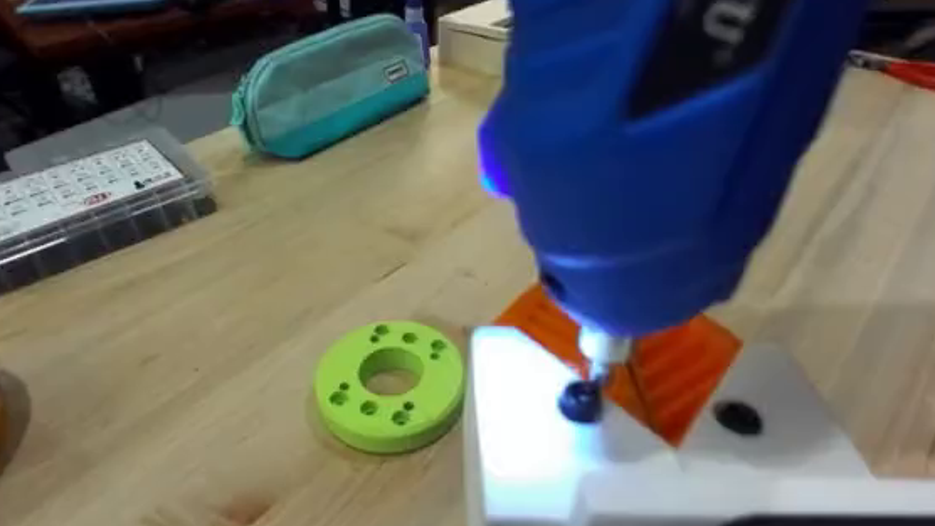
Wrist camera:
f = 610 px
### Before I pick it up, is the teal pouch wider than 0.07 meters? Write 1 for yes and 0 for no.
1

